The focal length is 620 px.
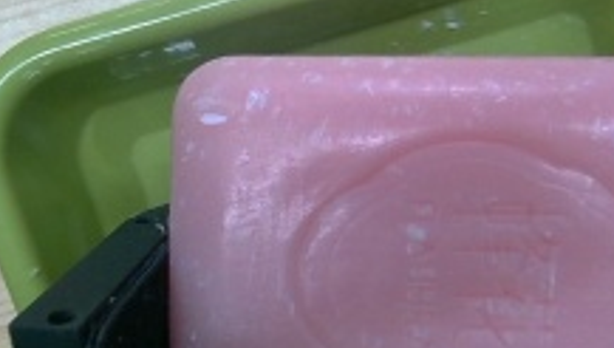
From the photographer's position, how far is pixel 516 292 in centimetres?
6.6

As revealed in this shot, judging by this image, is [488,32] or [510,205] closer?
[510,205]

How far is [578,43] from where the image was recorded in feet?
0.39

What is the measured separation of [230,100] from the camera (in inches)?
2.89

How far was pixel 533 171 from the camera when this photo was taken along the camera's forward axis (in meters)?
0.07

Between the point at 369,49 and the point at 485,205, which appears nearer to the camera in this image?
the point at 485,205

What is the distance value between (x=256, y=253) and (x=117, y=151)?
0.192ft

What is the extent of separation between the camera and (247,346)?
0.240 feet

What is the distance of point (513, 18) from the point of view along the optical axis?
117mm

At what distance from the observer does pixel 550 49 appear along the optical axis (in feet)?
0.39

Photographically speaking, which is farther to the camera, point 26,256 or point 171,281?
point 26,256

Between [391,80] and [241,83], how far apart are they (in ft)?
0.06

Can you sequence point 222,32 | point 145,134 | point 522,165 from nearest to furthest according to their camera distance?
point 522,165
point 222,32
point 145,134

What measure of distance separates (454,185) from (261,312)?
2.7cm

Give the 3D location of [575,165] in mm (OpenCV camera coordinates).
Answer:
(29, -1, 64)

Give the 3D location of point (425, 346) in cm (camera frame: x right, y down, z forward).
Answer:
(1.4, 2.0, 6.9)

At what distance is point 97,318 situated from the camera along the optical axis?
0.228 feet

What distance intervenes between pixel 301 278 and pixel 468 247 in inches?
0.77

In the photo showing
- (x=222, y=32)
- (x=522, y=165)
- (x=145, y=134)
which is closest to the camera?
(x=522, y=165)

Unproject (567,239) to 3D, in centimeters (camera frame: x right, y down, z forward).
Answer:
(2.9, 0.7, 6.5)

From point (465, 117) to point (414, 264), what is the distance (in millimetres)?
17

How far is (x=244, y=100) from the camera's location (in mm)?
73

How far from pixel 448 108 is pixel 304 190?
0.02 meters
